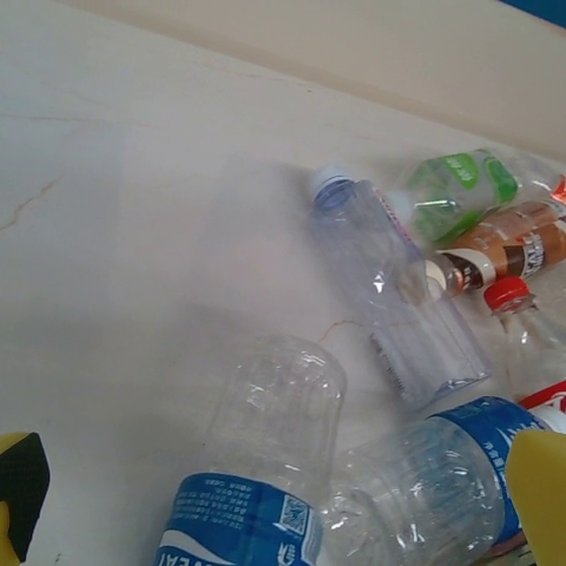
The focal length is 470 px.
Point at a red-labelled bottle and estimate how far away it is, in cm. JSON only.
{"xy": [555, 372], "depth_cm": 29.4}
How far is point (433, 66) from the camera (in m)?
0.478
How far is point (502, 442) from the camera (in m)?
0.227
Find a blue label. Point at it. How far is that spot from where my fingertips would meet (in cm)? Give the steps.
Where the fingertips would meet: at (274, 455), depth ≈ 9.4 cm
Blue label: at (231, 519), depth ≈ 17.0 cm
Forward = object depth - fingertip depth = 17.0 - 9.4 = 7.6 cm
Right of the fingertips ≈ -1.5 cm
Down from the fingertips ≈ 5.3 cm
Total distance = sqrt(forward^2 + right^2 + down^2) = sqrt(7.6^2 + (-1.5)^2 + 5.3^2) = 9.4 cm
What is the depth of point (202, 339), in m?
0.275
